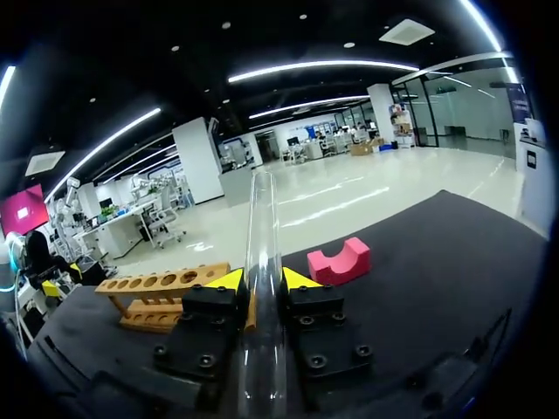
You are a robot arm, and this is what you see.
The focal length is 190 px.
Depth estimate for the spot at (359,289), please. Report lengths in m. 0.193 m
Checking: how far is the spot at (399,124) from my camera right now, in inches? 166.0 in
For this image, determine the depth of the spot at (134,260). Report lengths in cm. 243.0 cm
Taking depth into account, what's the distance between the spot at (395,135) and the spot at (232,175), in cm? 497.4 cm
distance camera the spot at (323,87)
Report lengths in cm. 448.3 cm
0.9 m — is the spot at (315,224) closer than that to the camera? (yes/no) no
